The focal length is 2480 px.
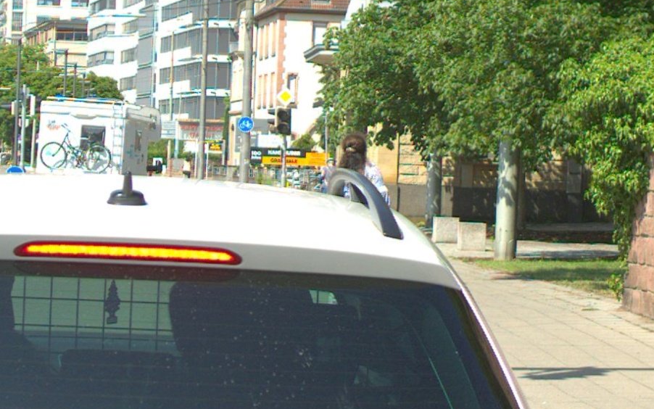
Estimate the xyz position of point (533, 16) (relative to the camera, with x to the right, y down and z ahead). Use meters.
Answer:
(3.23, -2.94, 39.31)

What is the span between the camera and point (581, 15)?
3808 cm

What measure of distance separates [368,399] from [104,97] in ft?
198

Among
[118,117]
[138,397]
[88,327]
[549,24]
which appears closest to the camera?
[138,397]

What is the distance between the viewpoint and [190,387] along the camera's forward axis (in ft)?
12.0

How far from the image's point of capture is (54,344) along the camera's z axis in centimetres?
386

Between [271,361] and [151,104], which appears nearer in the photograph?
[271,361]

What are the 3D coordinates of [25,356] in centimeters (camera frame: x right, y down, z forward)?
(-46, 23, 377)

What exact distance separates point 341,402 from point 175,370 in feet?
0.87

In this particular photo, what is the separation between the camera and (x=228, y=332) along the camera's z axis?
12.9 ft

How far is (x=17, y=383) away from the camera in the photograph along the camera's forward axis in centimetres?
380

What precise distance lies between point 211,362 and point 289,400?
134 mm

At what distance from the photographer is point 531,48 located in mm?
40771

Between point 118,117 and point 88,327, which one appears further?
point 118,117

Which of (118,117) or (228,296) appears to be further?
(118,117)

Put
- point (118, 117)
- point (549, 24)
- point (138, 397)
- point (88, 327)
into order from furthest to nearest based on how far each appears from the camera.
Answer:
1. point (118, 117)
2. point (549, 24)
3. point (88, 327)
4. point (138, 397)

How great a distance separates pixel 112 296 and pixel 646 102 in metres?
18.4

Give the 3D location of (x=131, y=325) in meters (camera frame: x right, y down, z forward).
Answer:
(-0.30, 0.19, 3.87)

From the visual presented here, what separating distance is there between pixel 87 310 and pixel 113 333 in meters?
0.06

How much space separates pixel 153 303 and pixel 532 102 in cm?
3618

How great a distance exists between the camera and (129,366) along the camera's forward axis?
3.67 meters

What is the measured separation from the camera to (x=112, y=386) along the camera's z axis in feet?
12.0

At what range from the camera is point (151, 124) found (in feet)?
210
